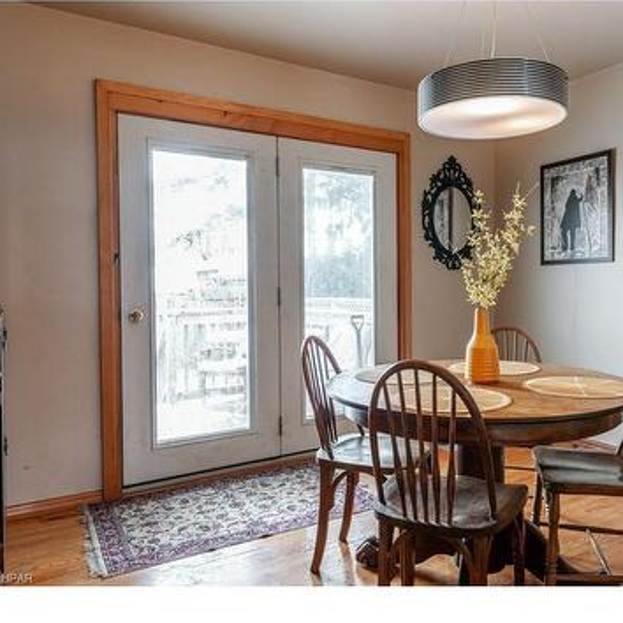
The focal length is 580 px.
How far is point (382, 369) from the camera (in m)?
2.326
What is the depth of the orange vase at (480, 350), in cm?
219.5
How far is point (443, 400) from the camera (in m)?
1.874
